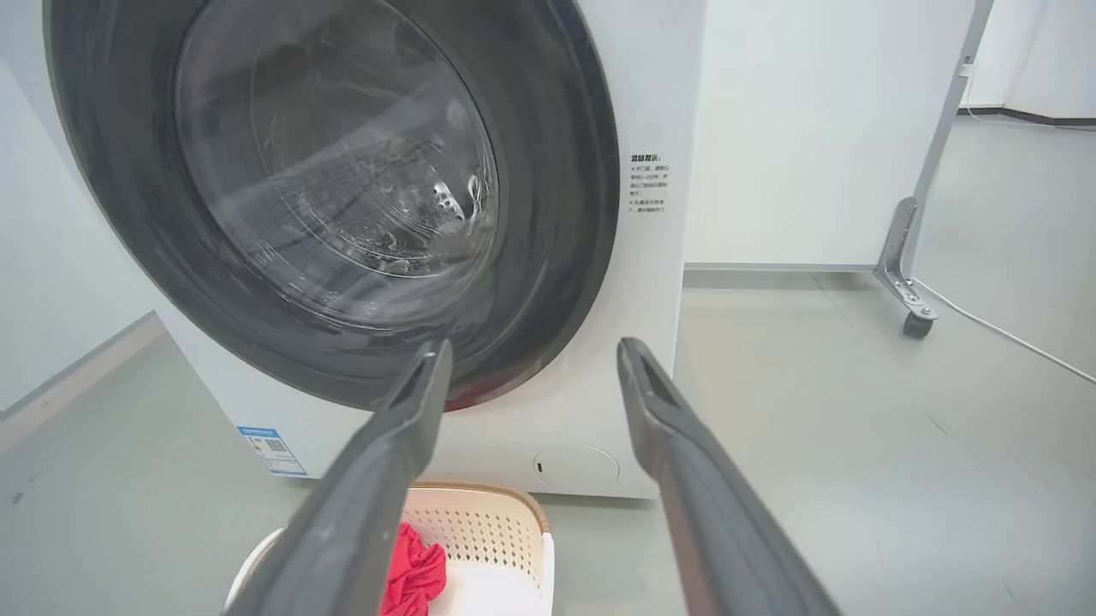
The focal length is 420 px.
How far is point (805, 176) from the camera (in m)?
0.852
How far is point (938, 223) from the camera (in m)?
1.273
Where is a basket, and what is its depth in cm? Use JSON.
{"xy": [481, 518], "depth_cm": 48.7}
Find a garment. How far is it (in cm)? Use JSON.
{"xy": [416, 571], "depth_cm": 45.6}
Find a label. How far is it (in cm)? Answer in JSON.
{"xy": [648, 169], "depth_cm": 32.5}
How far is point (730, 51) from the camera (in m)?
0.754
